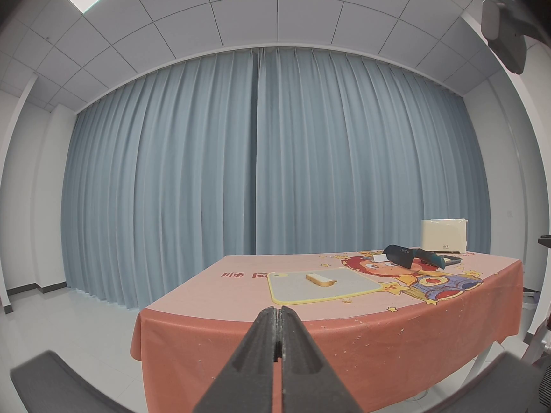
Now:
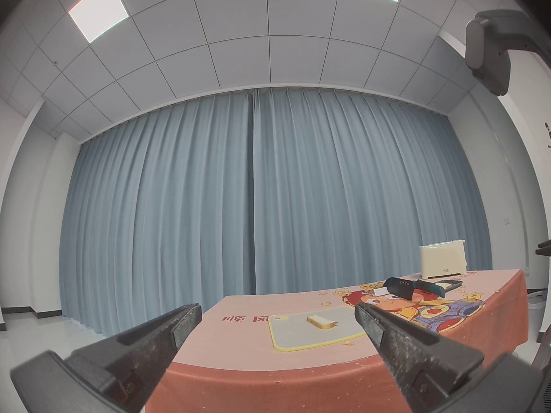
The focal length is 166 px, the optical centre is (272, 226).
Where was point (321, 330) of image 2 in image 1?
[319, 287]
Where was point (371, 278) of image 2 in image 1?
[370, 247]
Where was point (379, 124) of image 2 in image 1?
[391, 95]
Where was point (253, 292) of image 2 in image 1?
[253, 253]
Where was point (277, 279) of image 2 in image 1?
[277, 244]
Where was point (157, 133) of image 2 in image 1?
[155, 96]
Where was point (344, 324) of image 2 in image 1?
[343, 283]
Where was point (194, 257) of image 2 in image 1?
[195, 220]
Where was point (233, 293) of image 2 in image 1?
[233, 254]
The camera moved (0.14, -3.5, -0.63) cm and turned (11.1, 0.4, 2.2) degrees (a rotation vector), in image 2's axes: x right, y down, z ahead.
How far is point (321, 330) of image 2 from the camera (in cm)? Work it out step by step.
In image 1: (319, 287)
Lens distortion: too large to triangulate
Depth by eye ~ 33.4 cm
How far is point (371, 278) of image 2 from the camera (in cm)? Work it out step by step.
In image 1: (370, 247)
Lens distortion: too large to triangulate
Depth by eye ~ 124.1 cm
